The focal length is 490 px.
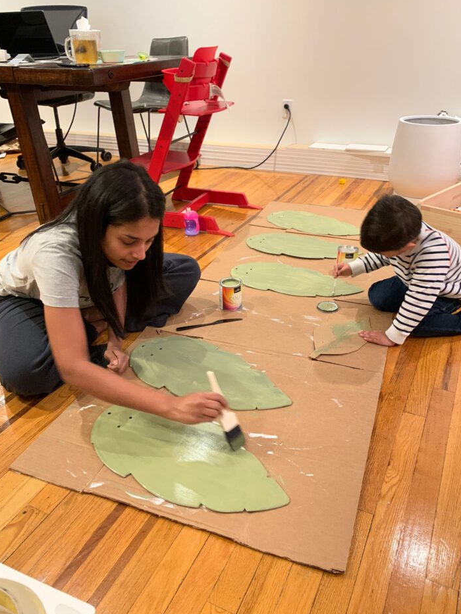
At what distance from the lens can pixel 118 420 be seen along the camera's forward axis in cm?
132

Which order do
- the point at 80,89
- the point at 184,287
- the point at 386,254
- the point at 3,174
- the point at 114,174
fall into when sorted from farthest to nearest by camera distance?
the point at 3,174
the point at 80,89
the point at 184,287
the point at 386,254
the point at 114,174

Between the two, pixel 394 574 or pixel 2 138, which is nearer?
pixel 394 574

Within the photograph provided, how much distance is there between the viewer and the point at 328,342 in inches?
64.2

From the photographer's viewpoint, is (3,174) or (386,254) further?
(3,174)

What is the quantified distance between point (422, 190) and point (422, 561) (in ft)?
7.09

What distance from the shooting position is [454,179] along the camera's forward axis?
2.66 meters

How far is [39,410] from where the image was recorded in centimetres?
141

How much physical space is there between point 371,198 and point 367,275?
1109 millimetres

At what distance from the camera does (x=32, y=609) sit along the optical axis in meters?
0.76

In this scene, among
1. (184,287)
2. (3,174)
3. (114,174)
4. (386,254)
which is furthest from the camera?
(3,174)

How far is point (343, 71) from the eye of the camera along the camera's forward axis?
10.8ft

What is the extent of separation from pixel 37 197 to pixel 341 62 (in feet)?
7.30

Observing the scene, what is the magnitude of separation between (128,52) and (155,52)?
461mm

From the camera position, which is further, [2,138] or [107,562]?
[2,138]

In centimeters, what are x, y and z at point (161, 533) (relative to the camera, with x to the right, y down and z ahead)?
(-15, 49, 107)

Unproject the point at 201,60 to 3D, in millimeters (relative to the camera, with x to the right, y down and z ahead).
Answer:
(-132, -1112, 2175)

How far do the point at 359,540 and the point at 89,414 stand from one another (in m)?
0.76

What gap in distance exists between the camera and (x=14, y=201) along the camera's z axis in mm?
3066

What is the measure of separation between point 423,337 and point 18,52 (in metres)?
2.52

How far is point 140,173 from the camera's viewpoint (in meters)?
1.17

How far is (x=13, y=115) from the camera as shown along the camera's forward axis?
88.3 inches

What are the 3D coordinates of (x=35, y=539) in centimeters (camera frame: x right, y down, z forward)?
(-42, 50, 106)
